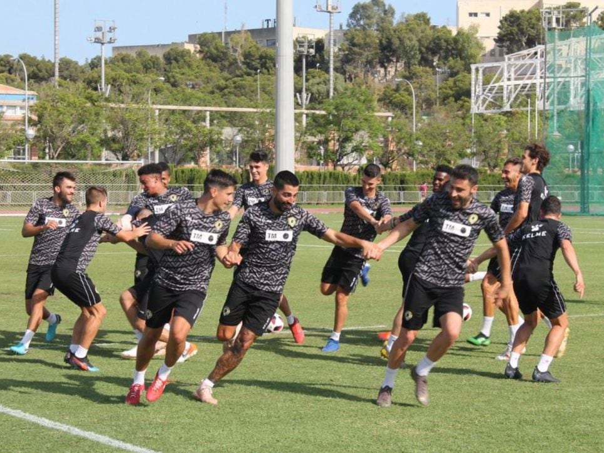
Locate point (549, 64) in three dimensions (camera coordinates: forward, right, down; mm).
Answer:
(47599, 11426, -7449)

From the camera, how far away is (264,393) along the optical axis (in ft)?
29.9

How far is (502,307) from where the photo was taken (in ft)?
37.8

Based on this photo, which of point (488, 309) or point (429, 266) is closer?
point (429, 266)

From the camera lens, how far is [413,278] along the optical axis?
8.75m

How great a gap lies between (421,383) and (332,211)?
44.2 meters

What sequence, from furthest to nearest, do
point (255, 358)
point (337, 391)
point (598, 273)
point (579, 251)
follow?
point (579, 251), point (598, 273), point (255, 358), point (337, 391)

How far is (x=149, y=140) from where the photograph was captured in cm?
6687

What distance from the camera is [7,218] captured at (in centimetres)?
4308

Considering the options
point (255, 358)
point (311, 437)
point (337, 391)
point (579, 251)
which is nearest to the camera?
point (311, 437)

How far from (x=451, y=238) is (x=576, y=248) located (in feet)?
65.2

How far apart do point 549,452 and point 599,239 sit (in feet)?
82.9

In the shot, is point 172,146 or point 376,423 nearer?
point 376,423

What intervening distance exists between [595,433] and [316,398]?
93.7 inches

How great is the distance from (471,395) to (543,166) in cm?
372

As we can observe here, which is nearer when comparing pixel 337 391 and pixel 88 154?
pixel 337 391

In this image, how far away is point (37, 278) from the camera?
11383 mm

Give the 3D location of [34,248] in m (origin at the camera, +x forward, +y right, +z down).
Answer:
(11.40, -2.98, 0.24)

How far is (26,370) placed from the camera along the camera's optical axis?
10.1m

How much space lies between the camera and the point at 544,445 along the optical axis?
24.1 feet

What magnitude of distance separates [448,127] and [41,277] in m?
68.8

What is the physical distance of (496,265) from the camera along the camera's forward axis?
11.7 metres

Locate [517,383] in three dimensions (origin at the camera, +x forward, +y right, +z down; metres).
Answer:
(9.78, 2.04, 1.48)
